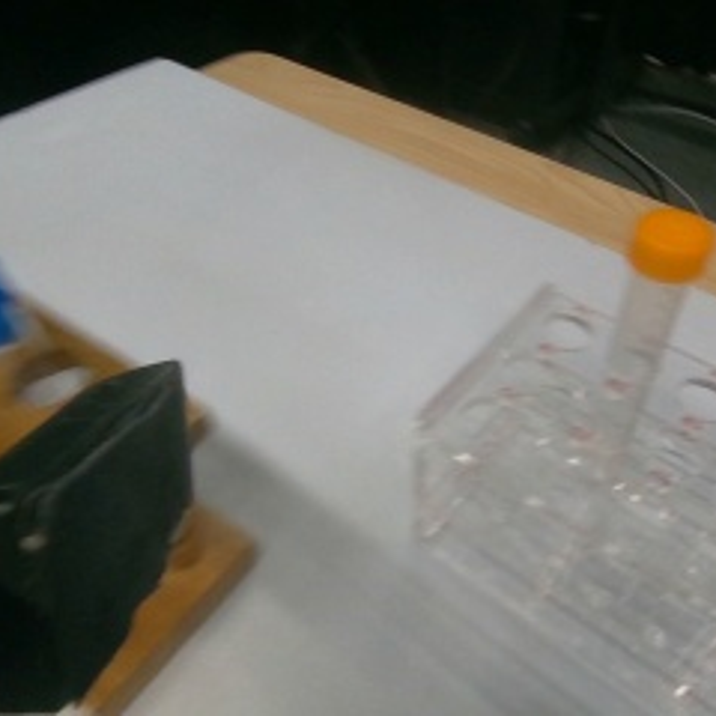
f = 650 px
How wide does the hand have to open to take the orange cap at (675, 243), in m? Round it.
About 0.02m.
